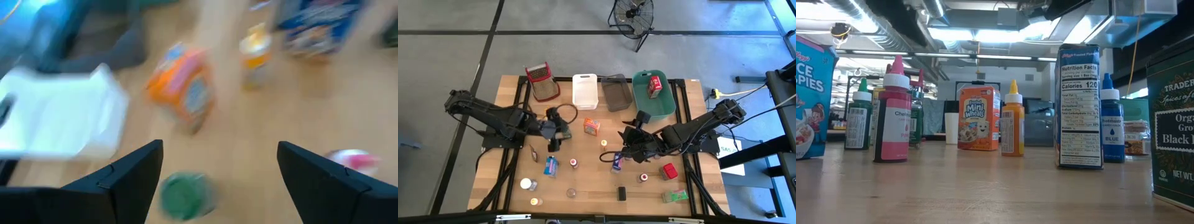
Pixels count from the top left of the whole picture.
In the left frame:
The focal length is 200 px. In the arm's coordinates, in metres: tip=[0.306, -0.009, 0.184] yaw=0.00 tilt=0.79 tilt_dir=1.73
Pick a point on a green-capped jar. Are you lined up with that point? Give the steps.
Green-capped jar: pixel (183, 194)
Going straight down, the gripper lands at: (229, 184)
Offset right in the image ≈ -0.041 m
Offset up in the image ≈ -0.018 m
Image right, in the arm's axes = (cos(yaw), sin(yaw)) = (cos(0.00), sin(0.00)) = (1.000, 0.000)
Image up, in the arm's axes = (-sin(yaw), cos(yaw)) = (0.000, 1.000)
Move = offset right × image right + offset up × image up = -0.041 × (1.000, 0.000) + (-0.018) × (0.000, 1.000) = (-0.041, -0.018) m
Target = tip + move = (0.306, -0.009) + (-0.041, -0.018) = (0.265, -0.027) m
Length of the move = √((-0.041)² + (-0.018)²) = 0.045 m
Lined up (within 0.02 m)? 0.045 ≥ 0.02, so no
